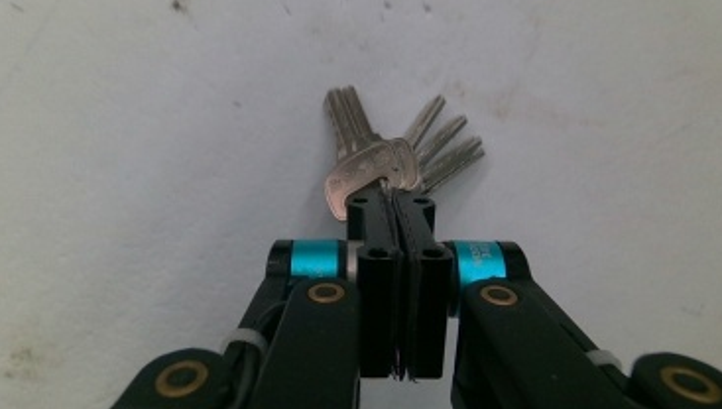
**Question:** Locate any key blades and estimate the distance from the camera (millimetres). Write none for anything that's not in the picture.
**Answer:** (425, 120), 146 millimetres

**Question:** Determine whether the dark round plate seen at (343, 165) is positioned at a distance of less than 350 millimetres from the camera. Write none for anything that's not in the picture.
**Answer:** none

